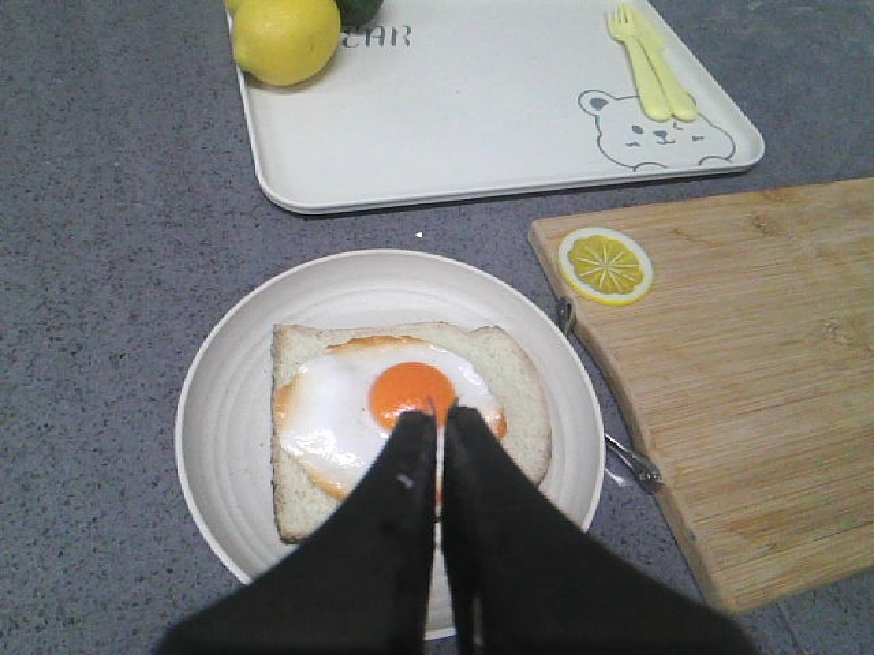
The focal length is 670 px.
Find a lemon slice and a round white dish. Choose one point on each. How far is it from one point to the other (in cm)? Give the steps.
Lemon slice: at (604, 266), depth ~ 39.8 cm
Round white dish: at (234, 396), depth ~ 33.0 cm
Offset in the image plane ~ 21.0 cm
Depth offset = 39.8 - 33.0 = 6.8 cm
Straight-line distance = sqrt(offset in the image plane**2 + depth offset**2) = sqrt(21.0**2 + 6.8**2) = 22.1 cm
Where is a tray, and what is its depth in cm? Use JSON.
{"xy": [464, 130], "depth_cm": 48.6}
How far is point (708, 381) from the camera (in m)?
0.363
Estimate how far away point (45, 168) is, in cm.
41.0
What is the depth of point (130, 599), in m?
0.275
